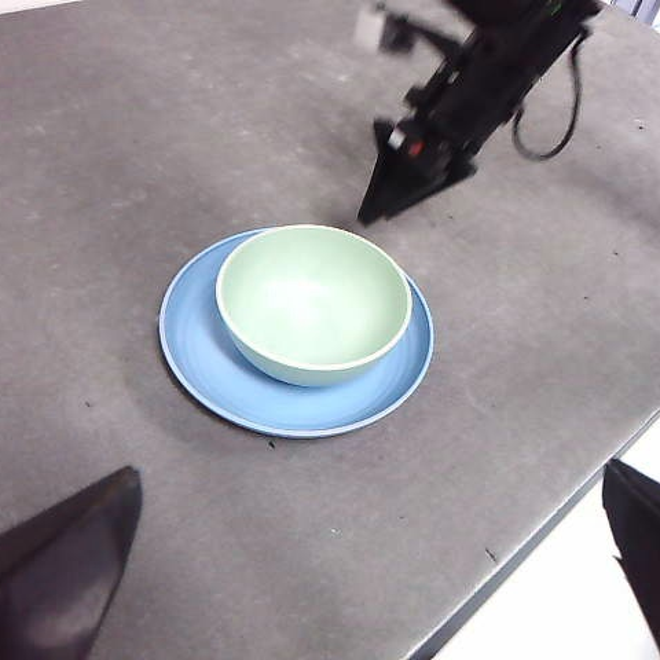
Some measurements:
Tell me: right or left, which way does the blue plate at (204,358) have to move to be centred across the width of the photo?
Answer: right
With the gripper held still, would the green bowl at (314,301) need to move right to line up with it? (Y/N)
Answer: Y
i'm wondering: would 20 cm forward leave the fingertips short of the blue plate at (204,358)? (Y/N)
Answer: Y
